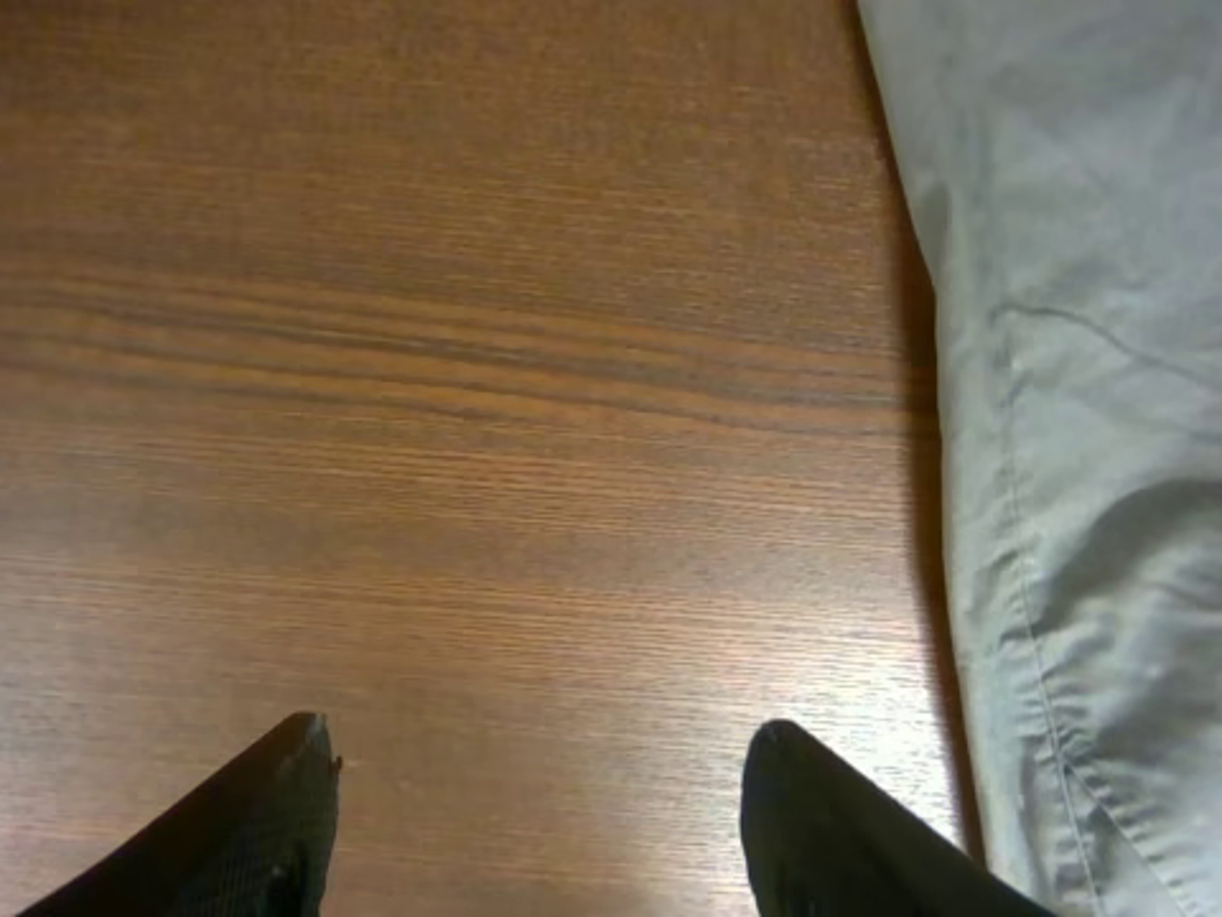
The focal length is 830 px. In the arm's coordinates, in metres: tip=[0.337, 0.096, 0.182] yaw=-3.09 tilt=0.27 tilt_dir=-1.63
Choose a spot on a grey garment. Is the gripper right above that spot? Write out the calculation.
Grey garment: at (1123, 136)
Where the gripper would land: (522, 470)
Error right in the image: about 0.193 m
Error up in the image: about 0.111 m
Image right, in the arm's axes = (cos(yaw), sin(yaw)) = (cos(-3.09), sin(-3.09)) = (-0.999, -0.052)
Image up, in the arm's axes = (-sin(yaw), cos(yaw)) = (0.052, -0.999)
Move = error right * image right + error up * image up = 0.193 * (-0.999, -0.052) + 0.111 * (0.052, -0.999) = (-0.187, -0.121) m
Target = tip + move = (0.337, 0.096) + (-0.187, -0.121) = (0.150, -0.025) m
Length of the move = sqrt((-0.187)^2 + (-0.121)^2) = 0.223 m
Lined up (within 0.02 m)? 0.223 >= 0.02, so no
